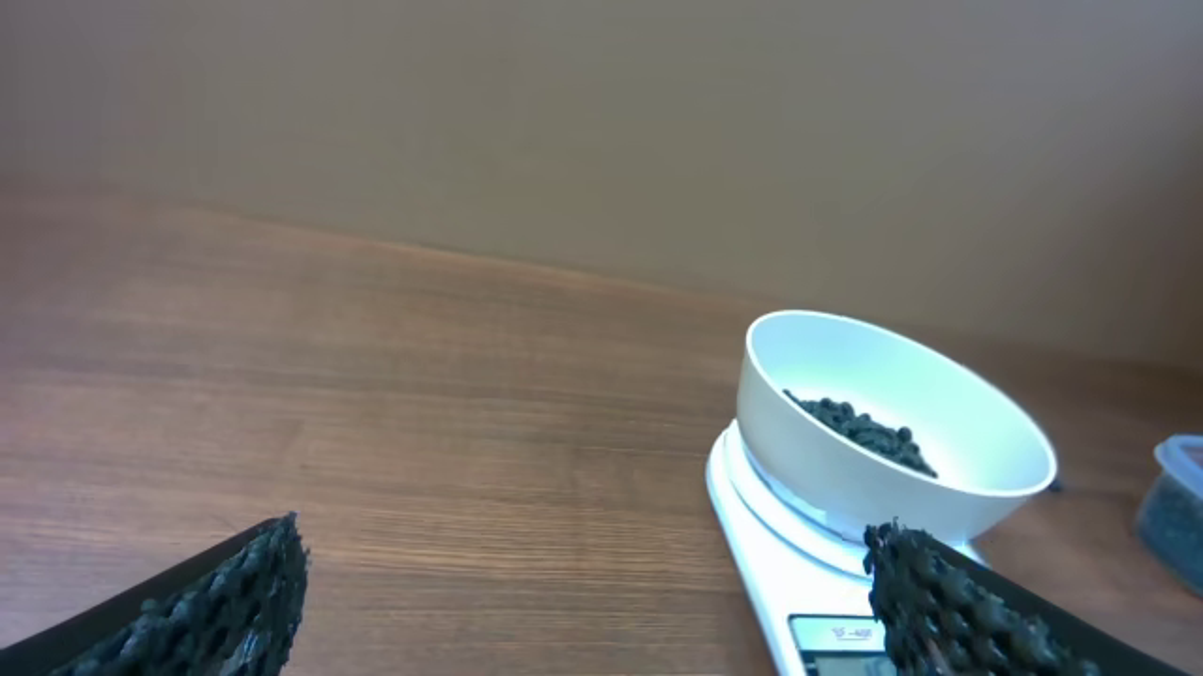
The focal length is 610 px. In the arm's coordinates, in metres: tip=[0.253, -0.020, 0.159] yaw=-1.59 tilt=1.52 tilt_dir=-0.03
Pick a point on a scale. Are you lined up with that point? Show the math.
Scale: pixel (799, 564)
Going straight down, the gripper lands: below the image
Gap right in the image ≈ 0.135 m
Gap up in the image ≈ 0.148 m
Image right, in the arm's axes = (cos(yaw), sin(yaw)) = (cos(-1.59), sin(-1.59)) = (-0.019, -1.000)
Image up, in the arm's axes = (-sin(yaw), cos(yaw)) = (1.000, -0.019)
Move = gap right × image right + gap up × image up = 0.135 × (-0.019, -1.000) + 0.148 × (1.000, -0.019) = (0.145, -0.138) m
Target = tip + move = (0.253, -0.020) + (0.145, -0.138) = (0.398, -0.158) m
Distance to move = √(0.145² + (-0.138)²) = 0.200 m
Lined up (within 0.02 m)? 0.200 ≥ 0.02, so no
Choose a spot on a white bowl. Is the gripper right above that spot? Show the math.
White bowl: pixel (820, 355)
Going straight down, the gripper lands: below the image
Gap right in the image ≈ 0.170 m
Gap up in the image ≈ 0.286 m
Image right, in the arm's axes = (cos(yaw), sin(yaw)) = (cos(-1.59), sin(-1.59)) = (-0.019, -1.000)
Image up, in the arm's axes = (-sin(yaw), cos(yaw)) = (1.000, -0.019)
Move = gap right × image right + gap up × image up = 0.170 × (-0.019, -1.000) + 0.286 × (1.000, -0.019) = (0.283, -0.175) m
Target = tip + move = (0.253, -0.020) + (0.283, -0.175) = (0.536, -0.195) m
Distance to move = √(0.283² + (-0.175)²) = 0.333 m
Lined up (within 0.02 m)? 0.333 ≥ 0.02, so no
